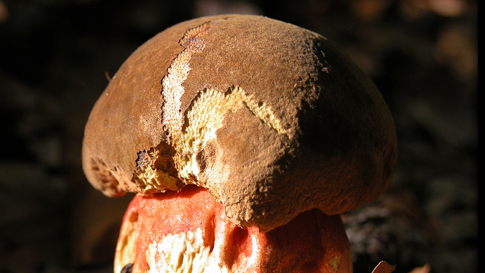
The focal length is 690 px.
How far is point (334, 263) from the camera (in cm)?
12.5
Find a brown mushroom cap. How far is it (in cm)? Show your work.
Pixel: (244, 121)
Edge pixels: (94, 109), (394, 136)
Apparent span = √((394 − 94)² + (136 − 109)²) = 301 px
Physical span ≈ 4.9 cm
Depth = focal length × physical span ÷ apparent span = 690 × 4.9 ÷ 301 = 11.2 cm
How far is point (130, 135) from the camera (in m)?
0.116
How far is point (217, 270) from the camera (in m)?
0.119
